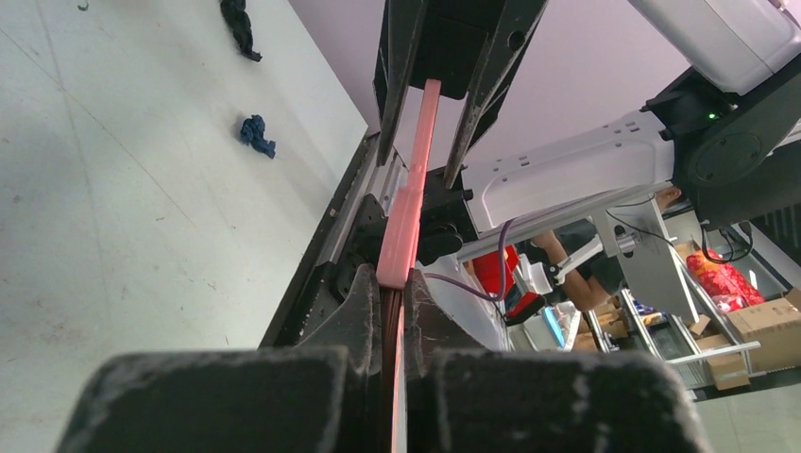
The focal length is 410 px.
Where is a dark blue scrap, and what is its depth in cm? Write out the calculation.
Location: (251, 134)
Edge pixels: (247, 119), (264, 153)
Span in pixels = √((264 − 247)² + (153 − 119)²) = 38 px
Real span ≈ 3.5 cm
Depth = focal length × real span / span in pixels = 410 × 3.5 / 38 = 37.8 cm
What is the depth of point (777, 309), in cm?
332.3
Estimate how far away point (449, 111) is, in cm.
72.0
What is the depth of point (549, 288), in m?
1.418
